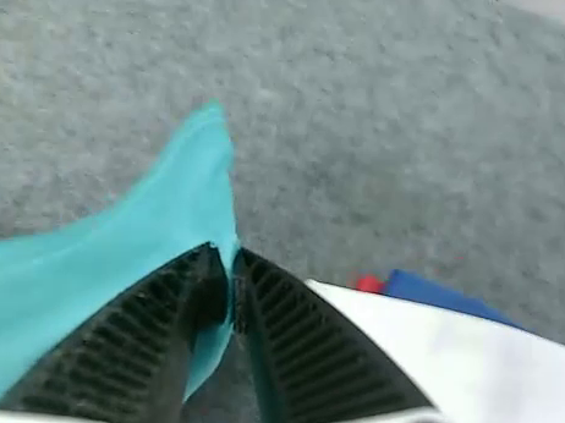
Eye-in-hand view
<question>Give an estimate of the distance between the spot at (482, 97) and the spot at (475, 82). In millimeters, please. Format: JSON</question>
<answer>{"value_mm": 10}</answer>
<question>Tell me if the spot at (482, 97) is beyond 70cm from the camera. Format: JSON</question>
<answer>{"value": false}</answer>
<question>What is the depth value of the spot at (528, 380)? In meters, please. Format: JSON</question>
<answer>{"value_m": 0.250}</answer>
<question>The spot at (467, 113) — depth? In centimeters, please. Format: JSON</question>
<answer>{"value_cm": 32.3}</answer>
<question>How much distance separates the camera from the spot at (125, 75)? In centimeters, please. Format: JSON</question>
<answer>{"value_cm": 29.4}</answer>
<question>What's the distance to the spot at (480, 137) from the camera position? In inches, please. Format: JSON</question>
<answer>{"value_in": 12.7}</answer>
